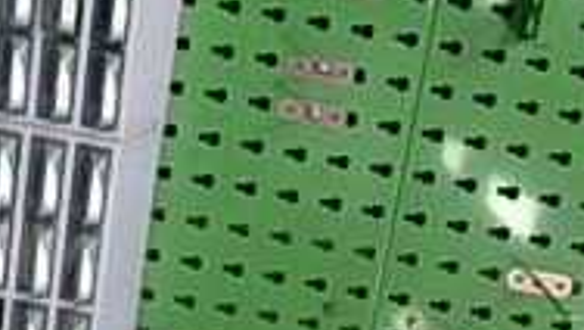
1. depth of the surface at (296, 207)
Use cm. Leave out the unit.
79.6
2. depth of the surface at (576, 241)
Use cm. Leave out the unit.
77.6
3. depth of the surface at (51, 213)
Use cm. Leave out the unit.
66.0
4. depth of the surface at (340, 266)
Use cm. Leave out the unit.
80.8
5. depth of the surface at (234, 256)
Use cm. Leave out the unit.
81.4
